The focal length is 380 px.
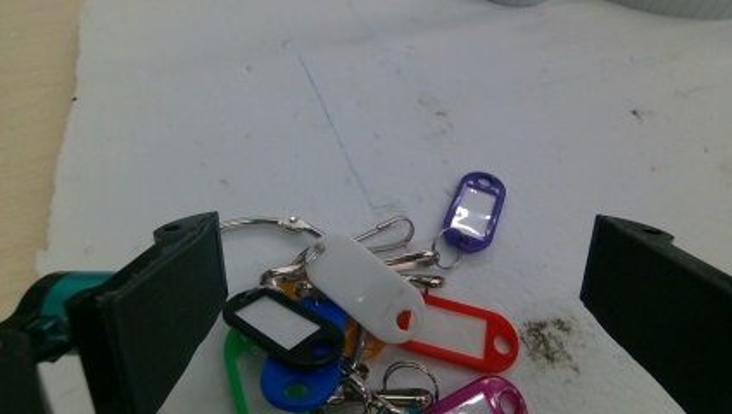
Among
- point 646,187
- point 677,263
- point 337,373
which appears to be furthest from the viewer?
point 646,187

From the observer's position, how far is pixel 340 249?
0.454 feet

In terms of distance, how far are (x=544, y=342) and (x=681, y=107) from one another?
183 millimetres

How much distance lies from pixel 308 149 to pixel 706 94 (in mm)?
246

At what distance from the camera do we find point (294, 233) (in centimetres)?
16.5

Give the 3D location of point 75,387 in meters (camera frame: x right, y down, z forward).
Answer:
(-0.092, 0.057, 0.117)

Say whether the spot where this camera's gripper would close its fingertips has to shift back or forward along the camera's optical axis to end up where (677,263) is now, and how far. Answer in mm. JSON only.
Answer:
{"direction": "back", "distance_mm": 46}

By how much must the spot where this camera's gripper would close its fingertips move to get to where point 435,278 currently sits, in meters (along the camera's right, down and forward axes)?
(0.018, 0.021, 0.035)

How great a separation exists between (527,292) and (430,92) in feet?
0.42

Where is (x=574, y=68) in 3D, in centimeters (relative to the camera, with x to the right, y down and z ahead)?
(13.5, -9.0, 24.2)

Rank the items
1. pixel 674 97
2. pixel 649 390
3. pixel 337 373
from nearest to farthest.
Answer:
pixel 337 373 < pixel 649 390 < pixel 674 97

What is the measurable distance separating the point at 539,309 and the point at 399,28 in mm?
207

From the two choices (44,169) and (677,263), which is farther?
(44,169)

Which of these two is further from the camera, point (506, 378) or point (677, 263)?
point (506, 378)

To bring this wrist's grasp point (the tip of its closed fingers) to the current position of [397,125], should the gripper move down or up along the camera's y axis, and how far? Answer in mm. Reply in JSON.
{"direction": "up", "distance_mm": 53}

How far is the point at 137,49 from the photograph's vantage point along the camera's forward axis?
24.2cm

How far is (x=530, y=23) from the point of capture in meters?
0.27

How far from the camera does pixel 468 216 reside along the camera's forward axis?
0.17 meters

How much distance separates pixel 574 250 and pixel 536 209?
0.081 ft

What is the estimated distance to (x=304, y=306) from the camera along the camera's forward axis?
0.439 ft

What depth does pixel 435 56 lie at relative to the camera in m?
0.24

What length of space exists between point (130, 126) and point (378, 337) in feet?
0.57

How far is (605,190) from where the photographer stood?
0.18 m

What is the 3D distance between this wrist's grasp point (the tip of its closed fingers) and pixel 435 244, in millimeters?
50

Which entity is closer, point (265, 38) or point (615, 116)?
point (615, 116)

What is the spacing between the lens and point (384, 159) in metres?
0.19

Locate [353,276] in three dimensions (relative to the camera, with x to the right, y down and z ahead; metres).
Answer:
(-0.005, 0.025, 0.135)
